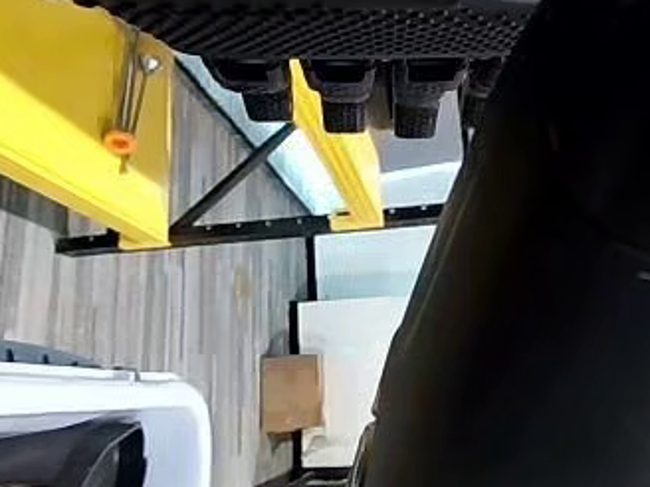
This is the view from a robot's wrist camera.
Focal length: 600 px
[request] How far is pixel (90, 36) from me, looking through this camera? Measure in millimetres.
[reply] That's 808 mm.
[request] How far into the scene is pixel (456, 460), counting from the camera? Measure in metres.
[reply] 0.067 m.
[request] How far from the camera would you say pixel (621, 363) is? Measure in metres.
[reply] Estimated at 0.055 m.
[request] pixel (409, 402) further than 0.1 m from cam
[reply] No.
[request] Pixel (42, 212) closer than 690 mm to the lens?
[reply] No.
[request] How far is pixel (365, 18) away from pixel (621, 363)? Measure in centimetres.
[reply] Somewhere around 5.2 cm.
